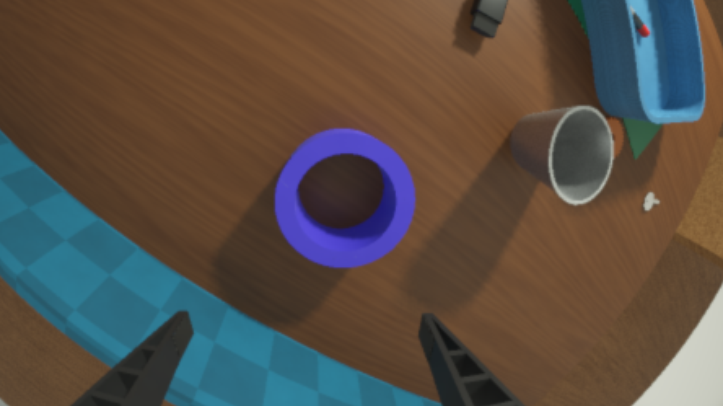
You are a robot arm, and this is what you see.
Does the TCP fall short of the bin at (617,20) after 10 cm along its heading? -> Yes
how far left or right do the fingers have to go to be in line with the bin
Tell me briefly. -> Just about 29.1 cm right.
Pixel (70,105), relative to the gripper: left side or right side? Tell me briefly. -> Going by the photo, left.
